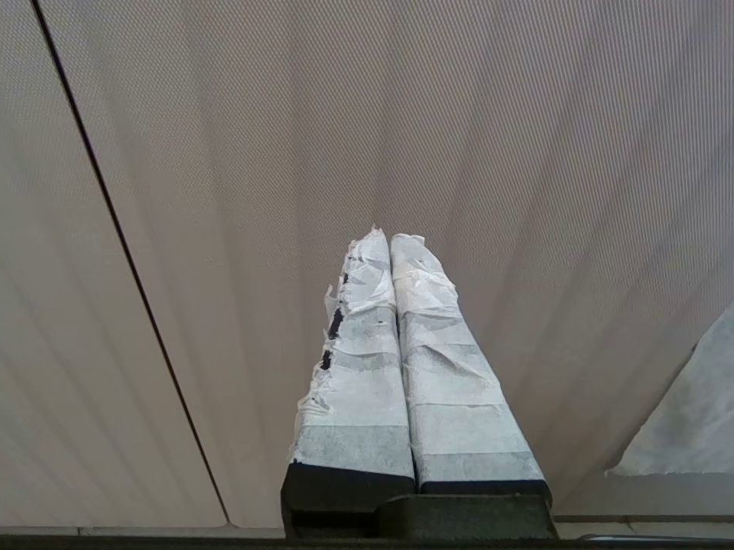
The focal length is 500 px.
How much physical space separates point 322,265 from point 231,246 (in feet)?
0.409

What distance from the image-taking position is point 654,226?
0.666 m

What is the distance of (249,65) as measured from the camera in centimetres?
50.5

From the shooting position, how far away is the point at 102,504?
1.136m

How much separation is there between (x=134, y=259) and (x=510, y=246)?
50.9 centimetres

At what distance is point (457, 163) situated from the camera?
0.590m

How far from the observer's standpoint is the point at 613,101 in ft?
1.803

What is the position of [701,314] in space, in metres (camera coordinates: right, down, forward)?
(0.523, 0.062, 0.790)

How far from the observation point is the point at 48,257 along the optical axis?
0.653 metres

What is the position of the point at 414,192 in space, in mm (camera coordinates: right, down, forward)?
(58, -101, 614)

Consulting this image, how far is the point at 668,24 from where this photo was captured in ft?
1.648

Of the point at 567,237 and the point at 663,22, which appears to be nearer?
the point at 663,22

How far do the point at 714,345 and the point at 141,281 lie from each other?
2.993 ft

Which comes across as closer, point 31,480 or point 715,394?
point 715,394

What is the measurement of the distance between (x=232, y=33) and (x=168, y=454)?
0.844 metres

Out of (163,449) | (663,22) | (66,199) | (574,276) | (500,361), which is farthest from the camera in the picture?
(163,449)

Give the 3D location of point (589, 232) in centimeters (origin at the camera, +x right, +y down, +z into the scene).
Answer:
(29.4, -5.6, 66.7)

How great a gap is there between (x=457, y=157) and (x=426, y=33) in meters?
0.144

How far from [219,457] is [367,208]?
68.0cm

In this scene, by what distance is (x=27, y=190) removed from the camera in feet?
1.919

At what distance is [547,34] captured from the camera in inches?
19.74

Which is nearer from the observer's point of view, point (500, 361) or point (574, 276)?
point (574, 276)

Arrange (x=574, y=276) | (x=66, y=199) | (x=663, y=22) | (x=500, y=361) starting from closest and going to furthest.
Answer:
(x=663, y=22) < (x=66, y=199) < (x=574, y=276) < (x=500, y=361)
